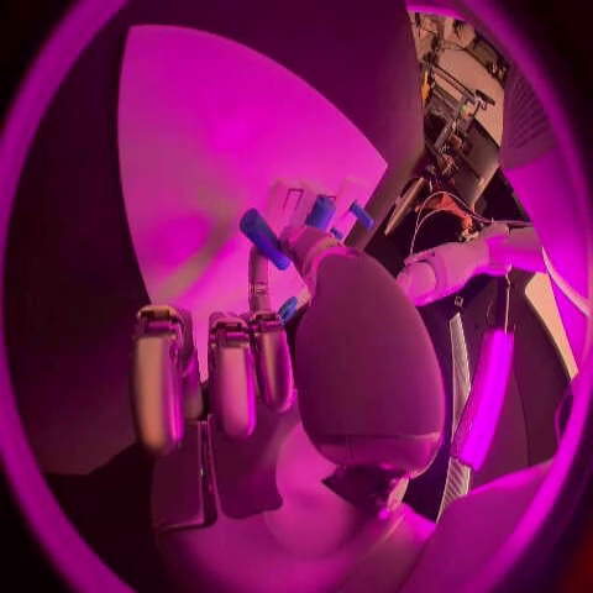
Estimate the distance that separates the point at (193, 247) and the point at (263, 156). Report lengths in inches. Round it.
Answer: 3
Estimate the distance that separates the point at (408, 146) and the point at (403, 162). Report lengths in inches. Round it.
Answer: 2
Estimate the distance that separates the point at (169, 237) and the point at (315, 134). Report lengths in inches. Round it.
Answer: 5
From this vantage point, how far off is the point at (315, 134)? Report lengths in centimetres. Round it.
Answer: 12
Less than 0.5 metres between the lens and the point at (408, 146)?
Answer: Yes.
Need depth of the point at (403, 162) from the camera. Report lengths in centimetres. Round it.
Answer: 32
